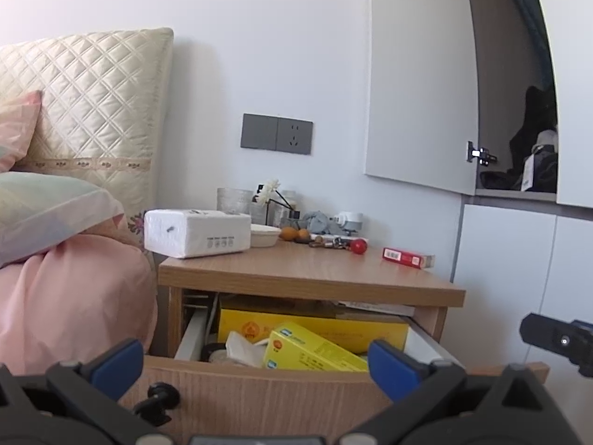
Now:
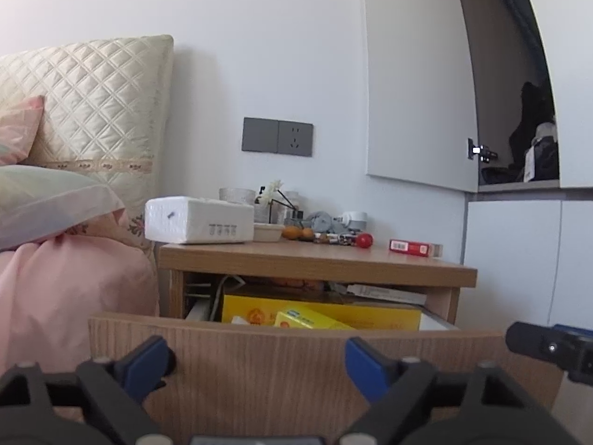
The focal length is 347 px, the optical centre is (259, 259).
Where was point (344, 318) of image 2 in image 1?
[335, 332]
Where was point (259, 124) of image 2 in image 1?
[258, 121]
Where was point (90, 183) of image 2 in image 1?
[89, 189]
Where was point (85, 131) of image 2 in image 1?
[83, 128]
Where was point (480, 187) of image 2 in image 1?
[477, 190]
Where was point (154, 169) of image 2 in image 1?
[152, 167]
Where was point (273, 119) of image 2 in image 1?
[272, 116]
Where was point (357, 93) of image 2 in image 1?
[358, 91]
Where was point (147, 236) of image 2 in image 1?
[147, 246]
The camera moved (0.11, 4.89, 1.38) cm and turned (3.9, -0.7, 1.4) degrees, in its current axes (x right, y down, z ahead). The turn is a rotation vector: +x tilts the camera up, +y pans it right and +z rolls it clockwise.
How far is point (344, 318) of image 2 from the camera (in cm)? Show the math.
Match in image 1: (335, 332)
Lens distortion: small
With the camera's turn undone = (335, 332) rotated by (-3.9, 0.7, -1.4) degrees = (343, 355)
Parallax in y = 355 - 318 = 37 px
Pixels from centre = 355 - 259 = 96 px
Depth = (focal length · move down - pixels from centre · move ahead) / parallax = (347 · 4.89 - 96 · 1.38) / 37 = (1696.83 - 132.48) / 37 = 1564.35 / 37 = 42.3 cm
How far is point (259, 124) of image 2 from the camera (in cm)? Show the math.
Match in image 1: (258, 121)
Lens distortion: too large to triangulate
Depth ≈ 79.9 cm
